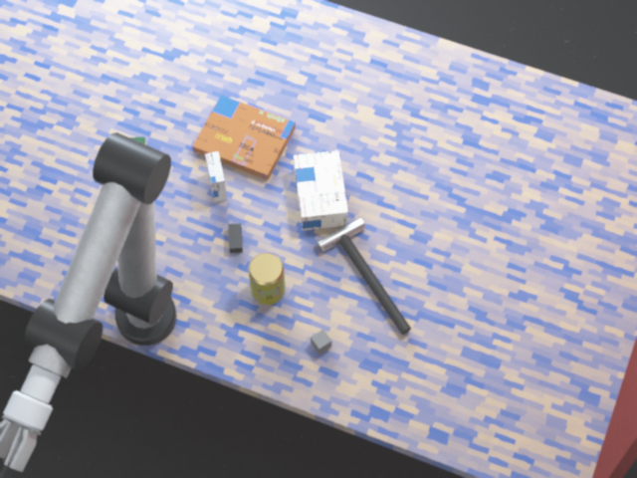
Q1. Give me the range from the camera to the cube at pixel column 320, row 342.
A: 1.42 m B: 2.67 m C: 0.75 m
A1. B

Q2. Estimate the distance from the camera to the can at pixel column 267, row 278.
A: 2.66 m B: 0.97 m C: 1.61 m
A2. A

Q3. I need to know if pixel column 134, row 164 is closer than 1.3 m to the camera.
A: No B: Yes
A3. A

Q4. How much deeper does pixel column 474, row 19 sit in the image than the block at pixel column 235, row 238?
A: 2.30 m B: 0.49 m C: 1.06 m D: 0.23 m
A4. C

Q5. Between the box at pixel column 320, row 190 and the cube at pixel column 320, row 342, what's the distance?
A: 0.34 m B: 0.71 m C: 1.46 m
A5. A

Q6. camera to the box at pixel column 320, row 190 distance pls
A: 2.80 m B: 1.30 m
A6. A

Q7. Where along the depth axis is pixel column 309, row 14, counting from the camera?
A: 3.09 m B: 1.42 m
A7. A

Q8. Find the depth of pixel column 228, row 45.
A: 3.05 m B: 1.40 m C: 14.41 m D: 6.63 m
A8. A

